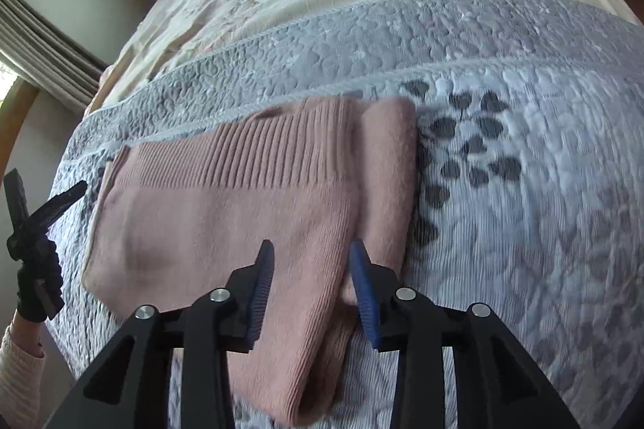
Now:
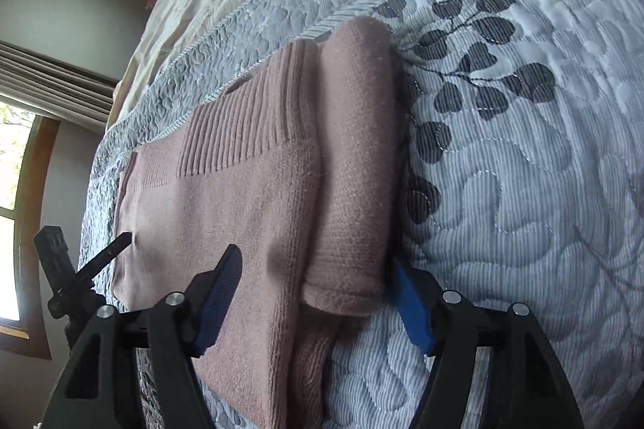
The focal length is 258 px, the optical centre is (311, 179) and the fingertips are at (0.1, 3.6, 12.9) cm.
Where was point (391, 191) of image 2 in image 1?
[407, 227]
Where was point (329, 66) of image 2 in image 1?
[371, 129]
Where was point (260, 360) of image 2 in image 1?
[291, 345]
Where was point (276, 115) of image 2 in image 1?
[327, 157]
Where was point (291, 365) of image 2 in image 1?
[321, 349]
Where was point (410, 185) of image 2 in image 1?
[417, 223]
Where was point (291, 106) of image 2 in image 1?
[340, 153]
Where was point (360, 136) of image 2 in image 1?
[394, 188]
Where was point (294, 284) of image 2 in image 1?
[336, 285]
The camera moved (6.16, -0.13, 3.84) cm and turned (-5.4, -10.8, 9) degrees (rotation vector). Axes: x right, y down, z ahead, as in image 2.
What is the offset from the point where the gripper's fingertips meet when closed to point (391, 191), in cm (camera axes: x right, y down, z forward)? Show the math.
Same point in image 1: (407, 227)
Lens distortion: too large to triangulate
Estimated depth ≈ 11.0 cm
Right of the camera = (x - centre x) · depth / focal length = (391 - 311) · 11.0 / 258 = 3.4 cm
Down from the camera = (y - centre y) · depth / focal length = (191 - 179) · 11.0 / 258 = 0.5 cm
From the fingertips = (right, down, depth) - fingertips = (3.4, 0.5, 11.0) - (0.1, 3.6, 12.9) = (3.3, -3.1, -1.9) cm
Between the fingers? no
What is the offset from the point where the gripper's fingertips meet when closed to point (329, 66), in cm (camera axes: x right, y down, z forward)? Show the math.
Same point in image 1: (371, 129)
Lens distortion: small
Without the rotation = (371, 129) rotated by (5.4, 10.8, -9) degrees = (416, 86)
Shift in x = 416 - 329 = 87 px
Pixels from centre = 416 - 311 = 105 px
Depth = (focal length · move right - pixels from centre · move ahead) / shift = (258 · 6.16 - 105 · 3.84) / 87 = (1589.28 - 403.2) / 87 = 1186.08 / 87 = 13.6 cm
Right of the camera ≈ 1.0 cm
Down from the camera ≈ -6.5 cm
From the fingertips = (right, down, depth) - fingertips = (1.0, -6.5, 13.6) - (0.1, 3.6, 12.9) = (0.9, -10.1, 0.7) cm
Between the fingers? no
